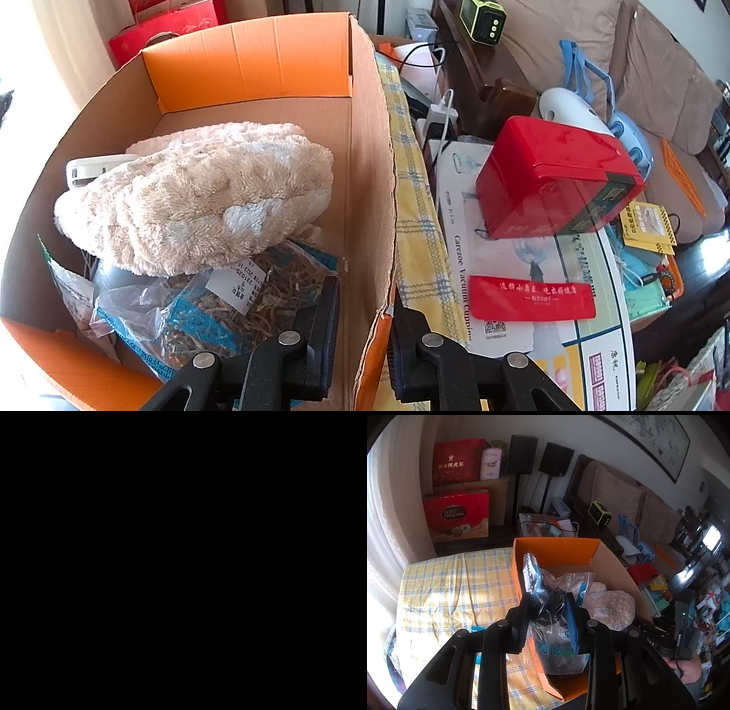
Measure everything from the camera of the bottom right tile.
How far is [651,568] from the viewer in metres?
0.478

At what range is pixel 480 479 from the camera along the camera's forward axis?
0.532m

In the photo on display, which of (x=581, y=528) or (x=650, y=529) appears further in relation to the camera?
(x=650, y=529)

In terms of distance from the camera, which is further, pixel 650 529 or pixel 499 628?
pixel 650 529

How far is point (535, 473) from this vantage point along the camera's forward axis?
86.4 cm

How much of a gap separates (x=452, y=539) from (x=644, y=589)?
0.955 metres

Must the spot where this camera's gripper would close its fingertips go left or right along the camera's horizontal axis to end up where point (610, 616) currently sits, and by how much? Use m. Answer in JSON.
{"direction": "right", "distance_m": 0.107}

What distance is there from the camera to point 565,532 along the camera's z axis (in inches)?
32.69

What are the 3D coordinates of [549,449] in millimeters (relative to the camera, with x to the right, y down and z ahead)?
(11, -691, 669)

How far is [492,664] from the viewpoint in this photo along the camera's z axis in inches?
1.81

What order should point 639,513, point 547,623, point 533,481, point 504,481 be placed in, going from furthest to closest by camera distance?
point 639,513 > point 533,481 > point 504,481 > point 547,623

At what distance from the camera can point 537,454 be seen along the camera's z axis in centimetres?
75.5

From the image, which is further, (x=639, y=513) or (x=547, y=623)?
(x=639, y=513)

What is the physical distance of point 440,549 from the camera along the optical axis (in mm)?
530

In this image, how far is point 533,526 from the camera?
2.418 ft

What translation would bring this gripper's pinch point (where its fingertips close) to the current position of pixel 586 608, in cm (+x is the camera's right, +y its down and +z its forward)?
(7.2, 4.9, 10.4)

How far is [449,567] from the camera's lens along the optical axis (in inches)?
11.53

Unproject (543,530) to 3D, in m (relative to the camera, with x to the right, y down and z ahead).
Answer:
(-0.024, -0.170, 0.761)

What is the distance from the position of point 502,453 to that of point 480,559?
0.529 m

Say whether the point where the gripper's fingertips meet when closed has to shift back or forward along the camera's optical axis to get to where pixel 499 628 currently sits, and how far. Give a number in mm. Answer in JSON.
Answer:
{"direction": "back", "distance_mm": 59}

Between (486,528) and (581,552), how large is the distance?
476mm

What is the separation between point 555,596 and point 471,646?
0.273 feet

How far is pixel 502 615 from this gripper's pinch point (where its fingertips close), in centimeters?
17.5

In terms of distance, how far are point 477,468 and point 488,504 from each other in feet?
0.613

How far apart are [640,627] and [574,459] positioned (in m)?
1.143

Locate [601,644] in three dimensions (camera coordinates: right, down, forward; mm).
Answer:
(28, 43, 60)

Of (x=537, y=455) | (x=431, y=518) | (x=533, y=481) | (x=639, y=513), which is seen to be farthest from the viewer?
(x=639, y=513)
